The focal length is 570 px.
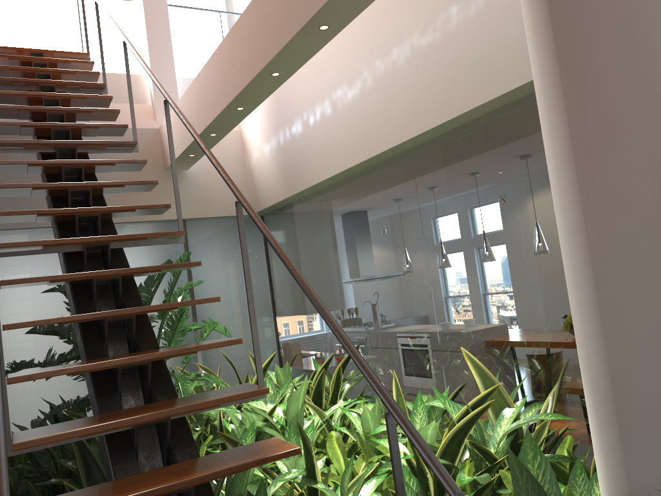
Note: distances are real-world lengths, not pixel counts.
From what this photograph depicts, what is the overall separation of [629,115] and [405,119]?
2013mm

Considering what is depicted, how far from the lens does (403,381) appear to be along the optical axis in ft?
12.3

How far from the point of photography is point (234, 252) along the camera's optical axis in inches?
212

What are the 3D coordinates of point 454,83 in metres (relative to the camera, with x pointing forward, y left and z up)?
(2.90, -0.63, 0.83)

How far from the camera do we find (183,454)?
1.82 meters

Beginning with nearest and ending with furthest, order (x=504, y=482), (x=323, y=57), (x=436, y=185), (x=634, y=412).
(x=634, y=412)
(x=504, y=482)
(x=436, y=185)
(x=323, y=57)

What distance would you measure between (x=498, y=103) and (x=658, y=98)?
58.8 inches

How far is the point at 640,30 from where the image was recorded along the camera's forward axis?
134 centimetres

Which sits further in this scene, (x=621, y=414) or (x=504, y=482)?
(x=504, y=482)

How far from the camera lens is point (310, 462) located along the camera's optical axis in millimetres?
2223

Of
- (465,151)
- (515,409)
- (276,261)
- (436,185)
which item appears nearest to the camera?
(515,409)

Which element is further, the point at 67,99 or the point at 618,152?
the point at 67,99

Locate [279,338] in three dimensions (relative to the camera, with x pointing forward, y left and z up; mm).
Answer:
(5432, 481, -855)

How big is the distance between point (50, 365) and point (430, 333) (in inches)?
88.5

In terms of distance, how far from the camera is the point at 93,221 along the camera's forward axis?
2863mm

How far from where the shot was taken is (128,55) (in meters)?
6.42

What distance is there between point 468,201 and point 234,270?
283 cm

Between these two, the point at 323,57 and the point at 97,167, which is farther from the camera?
the point at 323,57

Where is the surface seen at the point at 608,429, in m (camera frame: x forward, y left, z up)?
(1.39, -0.67, -0.44)

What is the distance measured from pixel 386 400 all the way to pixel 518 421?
1.12 meters

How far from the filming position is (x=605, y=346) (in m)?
1.37

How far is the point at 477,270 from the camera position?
3082 mm

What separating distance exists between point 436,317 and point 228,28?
5.10 meters
